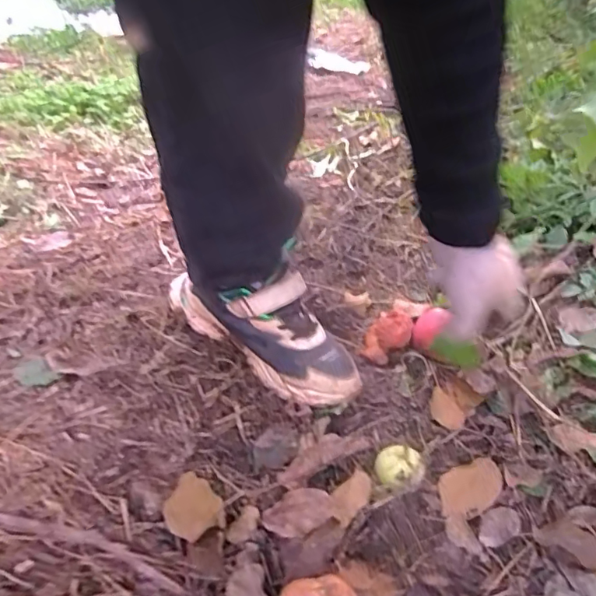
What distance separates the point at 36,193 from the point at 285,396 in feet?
2.161

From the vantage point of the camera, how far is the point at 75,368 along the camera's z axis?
0.536m

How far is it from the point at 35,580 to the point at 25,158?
896 mm

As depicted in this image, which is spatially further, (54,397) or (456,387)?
(456,387)

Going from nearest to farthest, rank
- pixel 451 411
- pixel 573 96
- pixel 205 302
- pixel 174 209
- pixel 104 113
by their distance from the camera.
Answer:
pixel 174 209 → pixel 451 411 → pixel 205 302 → pixel 104 113 → pixel 573 96

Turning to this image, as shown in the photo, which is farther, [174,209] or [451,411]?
[451,411]

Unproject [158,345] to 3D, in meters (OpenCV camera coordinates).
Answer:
(-0.157, 0.053, 0.575)

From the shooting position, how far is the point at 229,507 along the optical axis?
0.430m

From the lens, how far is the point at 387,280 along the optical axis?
0.736m

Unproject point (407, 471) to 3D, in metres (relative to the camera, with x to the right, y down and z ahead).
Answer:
(0.096, 0.152, 0.447)

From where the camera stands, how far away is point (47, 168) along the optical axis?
100.1 cm

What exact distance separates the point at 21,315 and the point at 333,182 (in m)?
0.603

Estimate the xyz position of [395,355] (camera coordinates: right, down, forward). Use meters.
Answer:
(0.114, 0.068, 0.593)

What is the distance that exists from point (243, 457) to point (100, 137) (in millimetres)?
941

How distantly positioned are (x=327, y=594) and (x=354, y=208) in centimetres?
68.3

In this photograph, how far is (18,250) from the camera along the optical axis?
29.94 inches

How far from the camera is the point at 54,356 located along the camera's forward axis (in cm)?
55.2

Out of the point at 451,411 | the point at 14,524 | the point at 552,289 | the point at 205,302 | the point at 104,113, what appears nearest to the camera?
the point at 14,524

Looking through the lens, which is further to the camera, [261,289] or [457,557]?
[261,289]

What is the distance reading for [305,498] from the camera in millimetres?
423

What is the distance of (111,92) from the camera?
1.323 metres

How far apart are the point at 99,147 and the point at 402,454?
3.186 feet

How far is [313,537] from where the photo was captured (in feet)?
1.337
